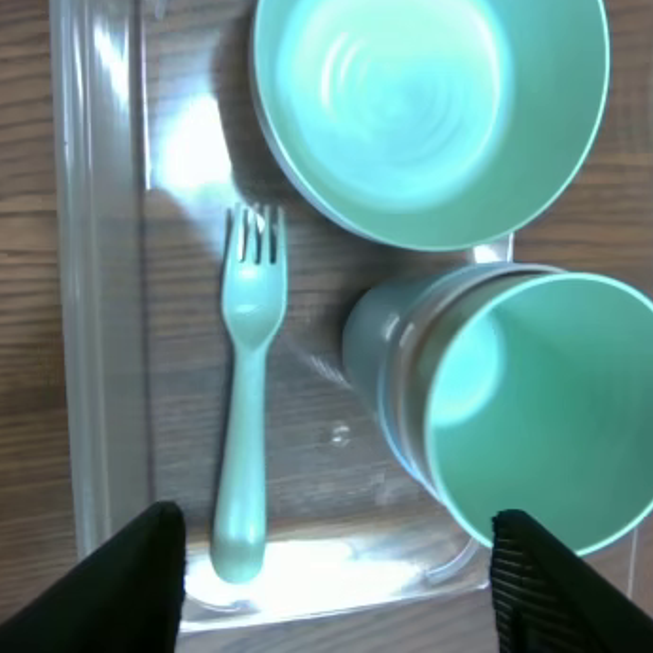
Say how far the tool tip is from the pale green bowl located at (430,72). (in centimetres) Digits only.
19.5

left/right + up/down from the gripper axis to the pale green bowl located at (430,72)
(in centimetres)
3.4 to the right, 5.2 up

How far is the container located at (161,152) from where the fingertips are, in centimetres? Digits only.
18.4

